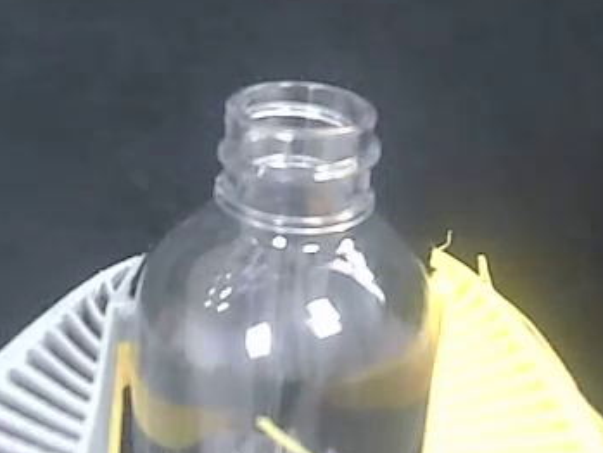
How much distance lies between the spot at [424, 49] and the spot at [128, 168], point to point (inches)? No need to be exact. 3 inches
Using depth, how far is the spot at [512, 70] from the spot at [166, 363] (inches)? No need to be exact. 5 inches
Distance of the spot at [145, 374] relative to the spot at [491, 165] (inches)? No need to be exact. 4 inches
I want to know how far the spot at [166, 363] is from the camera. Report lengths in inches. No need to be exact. 4 inches
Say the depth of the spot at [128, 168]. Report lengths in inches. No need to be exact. 7 inches
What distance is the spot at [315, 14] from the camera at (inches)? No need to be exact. 7 inches
